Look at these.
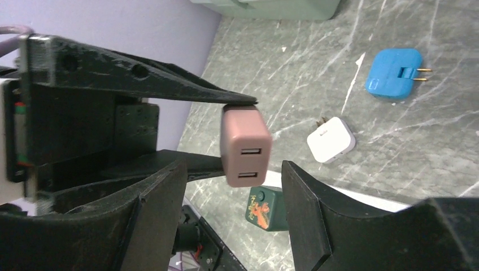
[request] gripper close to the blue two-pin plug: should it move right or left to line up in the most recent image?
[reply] right
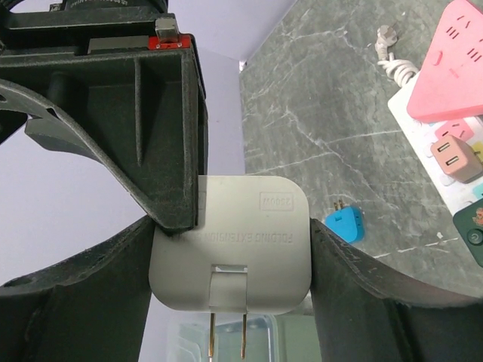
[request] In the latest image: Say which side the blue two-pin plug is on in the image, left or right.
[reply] right
